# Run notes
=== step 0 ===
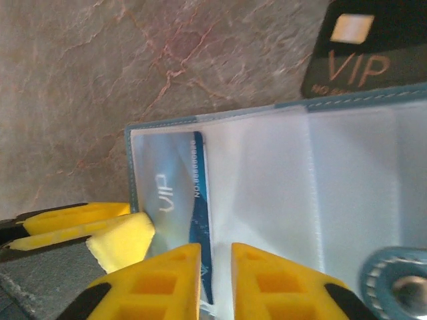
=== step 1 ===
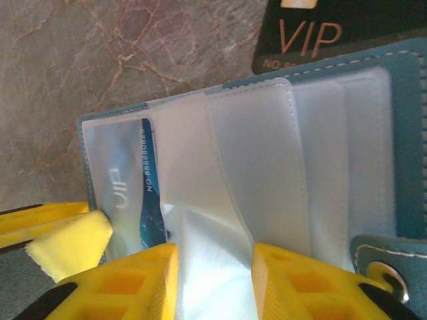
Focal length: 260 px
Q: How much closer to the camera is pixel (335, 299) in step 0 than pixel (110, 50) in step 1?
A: 81 mm
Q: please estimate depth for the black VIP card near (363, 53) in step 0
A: 88 mm
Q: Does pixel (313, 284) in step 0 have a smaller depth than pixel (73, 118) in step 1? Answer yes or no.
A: Yes
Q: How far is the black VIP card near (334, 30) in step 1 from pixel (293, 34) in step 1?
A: 12 mm
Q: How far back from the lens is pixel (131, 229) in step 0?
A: 136 mm
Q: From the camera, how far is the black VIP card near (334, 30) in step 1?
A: 76 mm
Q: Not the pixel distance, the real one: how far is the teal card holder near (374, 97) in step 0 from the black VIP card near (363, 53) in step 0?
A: 16 mm
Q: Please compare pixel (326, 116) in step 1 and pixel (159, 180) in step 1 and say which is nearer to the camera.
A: Pixel (326, 116) in step 1
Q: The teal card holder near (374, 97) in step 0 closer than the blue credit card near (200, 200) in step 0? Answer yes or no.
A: Yes
